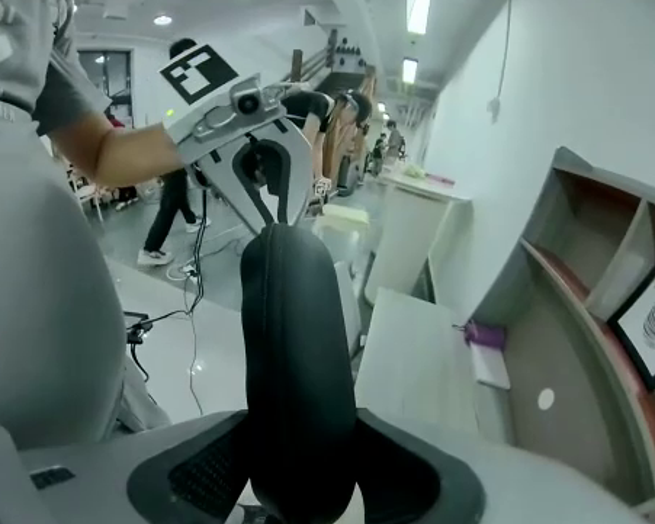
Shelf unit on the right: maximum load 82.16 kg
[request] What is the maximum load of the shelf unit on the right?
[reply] 82.16 kg
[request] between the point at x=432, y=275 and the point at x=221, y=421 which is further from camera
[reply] the point at x=432, y=275
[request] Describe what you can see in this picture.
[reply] A bright indoor space with a person's arm beside a handheld gripper device, an open shelf unit on the right, pale surfaces, cables on the floor, and people in the background.
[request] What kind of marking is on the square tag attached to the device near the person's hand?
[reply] It has a black-and-white blocky pattern, like a fiducial marker.
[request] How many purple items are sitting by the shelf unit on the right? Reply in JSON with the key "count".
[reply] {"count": 1}
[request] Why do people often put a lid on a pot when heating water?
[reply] A lid traps heat, so the water boils sooner and uses less energy.
